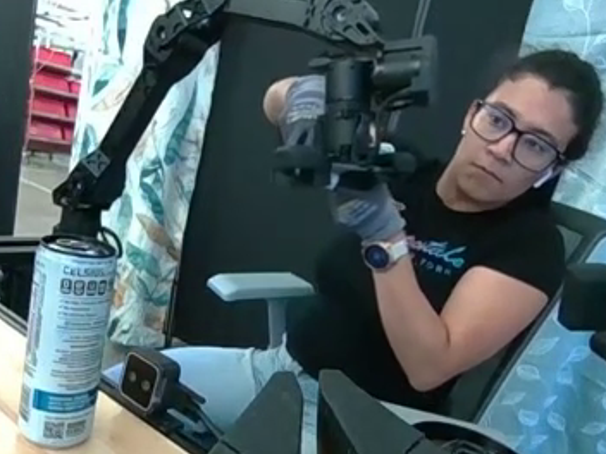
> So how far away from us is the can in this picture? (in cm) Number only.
39.4
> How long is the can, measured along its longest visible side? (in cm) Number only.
16.3
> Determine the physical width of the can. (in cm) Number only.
5.4
